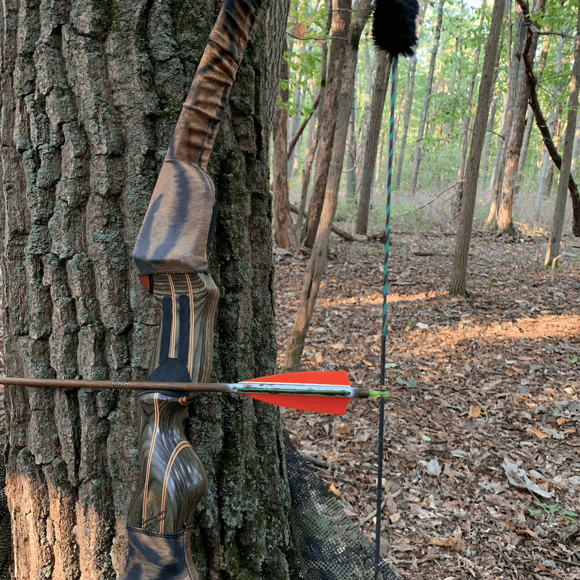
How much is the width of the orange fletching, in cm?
4.3

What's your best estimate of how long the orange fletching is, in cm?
11.6

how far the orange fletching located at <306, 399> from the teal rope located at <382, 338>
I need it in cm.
13.2

